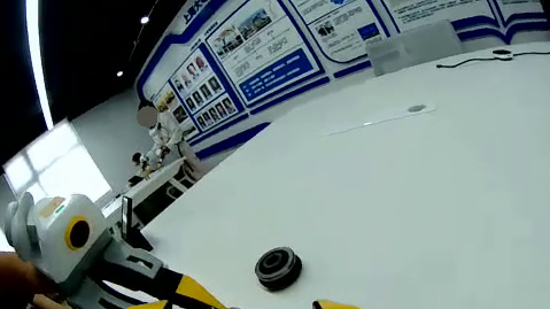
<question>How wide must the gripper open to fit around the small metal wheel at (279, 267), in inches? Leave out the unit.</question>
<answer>1.6</answer>
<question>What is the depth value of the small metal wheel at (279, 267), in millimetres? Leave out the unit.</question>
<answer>209</answer>
